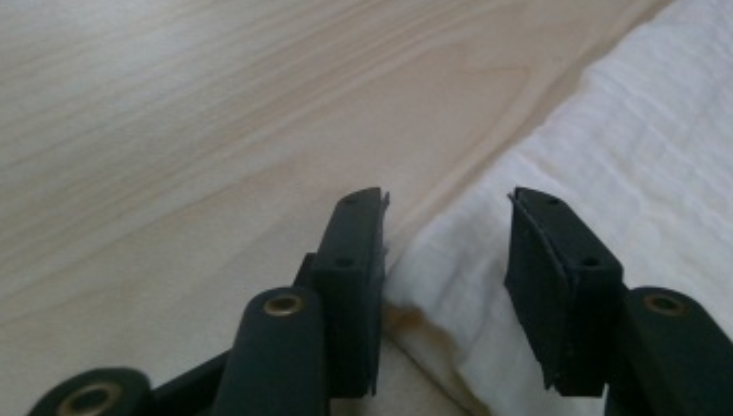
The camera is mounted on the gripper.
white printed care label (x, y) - no white printed care label visible
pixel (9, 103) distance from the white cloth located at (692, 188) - 19.1 cm
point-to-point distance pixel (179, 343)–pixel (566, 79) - 14.2 cm
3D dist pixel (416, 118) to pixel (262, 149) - 4.6 cm
